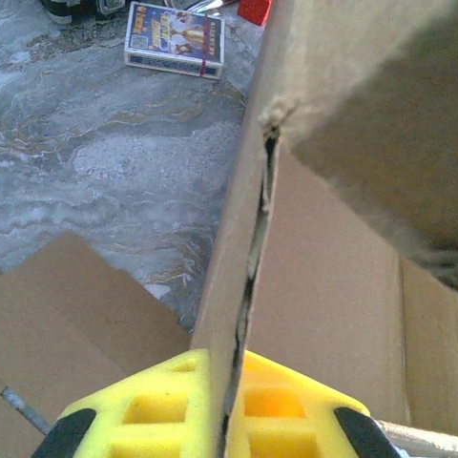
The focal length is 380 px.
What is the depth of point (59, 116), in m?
0.308
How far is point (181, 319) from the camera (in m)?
0.272
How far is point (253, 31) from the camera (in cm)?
38.1
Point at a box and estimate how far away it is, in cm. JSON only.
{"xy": [167, 38], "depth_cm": 33.3}
